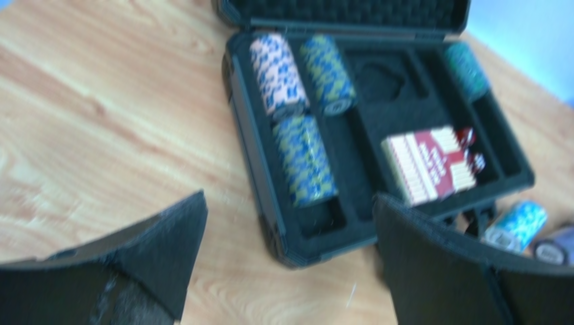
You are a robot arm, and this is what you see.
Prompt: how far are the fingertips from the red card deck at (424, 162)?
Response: 17.8cm

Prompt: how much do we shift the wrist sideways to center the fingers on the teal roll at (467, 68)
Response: 21.3cm right

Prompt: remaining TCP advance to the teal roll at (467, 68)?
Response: 23.3cm

